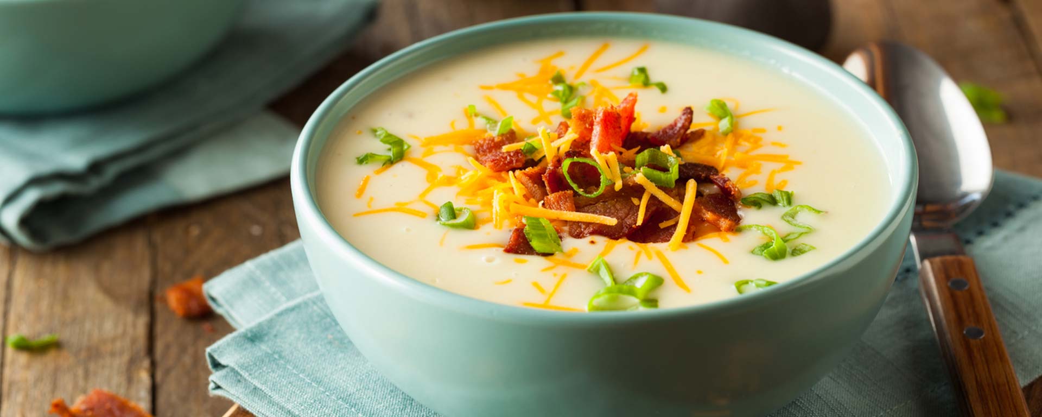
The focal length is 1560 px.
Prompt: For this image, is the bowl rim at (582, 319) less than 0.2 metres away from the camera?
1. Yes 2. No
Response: 2. No

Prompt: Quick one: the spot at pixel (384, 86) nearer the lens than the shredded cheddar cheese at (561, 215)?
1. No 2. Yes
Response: 1. No

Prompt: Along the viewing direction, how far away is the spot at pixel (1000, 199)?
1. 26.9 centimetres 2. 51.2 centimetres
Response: 2. 51.2 centimetres

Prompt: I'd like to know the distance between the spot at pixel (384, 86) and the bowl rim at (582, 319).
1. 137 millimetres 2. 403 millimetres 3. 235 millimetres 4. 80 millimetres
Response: 1. 137 millimetres

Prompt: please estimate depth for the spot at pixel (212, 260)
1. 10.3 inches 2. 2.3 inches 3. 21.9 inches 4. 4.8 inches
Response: 3. 21.9 inches

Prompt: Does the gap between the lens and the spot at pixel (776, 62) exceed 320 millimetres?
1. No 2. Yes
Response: 2. Yes

